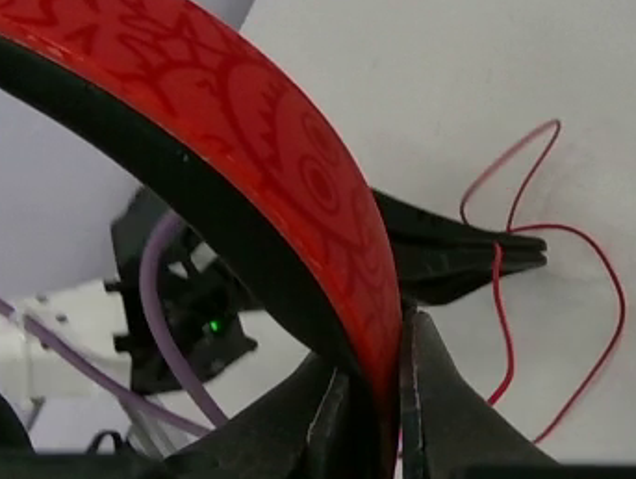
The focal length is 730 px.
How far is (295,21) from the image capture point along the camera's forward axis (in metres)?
0.826

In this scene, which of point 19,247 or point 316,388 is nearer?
point 316,388

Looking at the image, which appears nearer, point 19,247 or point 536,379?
point 536,379

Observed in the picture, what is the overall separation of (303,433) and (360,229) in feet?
0.115

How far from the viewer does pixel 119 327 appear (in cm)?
47.1

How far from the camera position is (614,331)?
46.0 centimetres

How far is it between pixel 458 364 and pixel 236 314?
0.572ft

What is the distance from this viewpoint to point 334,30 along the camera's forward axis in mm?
770

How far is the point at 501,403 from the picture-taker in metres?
0.506

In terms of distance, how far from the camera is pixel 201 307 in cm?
46.3

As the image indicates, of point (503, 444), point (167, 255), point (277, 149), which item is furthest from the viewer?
point (167, 255)

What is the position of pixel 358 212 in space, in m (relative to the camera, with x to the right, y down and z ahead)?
(0.007, -0.004, 0.113)

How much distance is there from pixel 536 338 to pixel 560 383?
37mm

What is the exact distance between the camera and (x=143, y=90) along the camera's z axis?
0.092 m

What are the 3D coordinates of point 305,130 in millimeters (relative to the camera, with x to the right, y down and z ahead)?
(-2, -16, 109)

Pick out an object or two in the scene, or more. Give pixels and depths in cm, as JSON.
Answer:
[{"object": "headband", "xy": [251, 130], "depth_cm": 10.0}]

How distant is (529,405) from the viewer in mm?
490
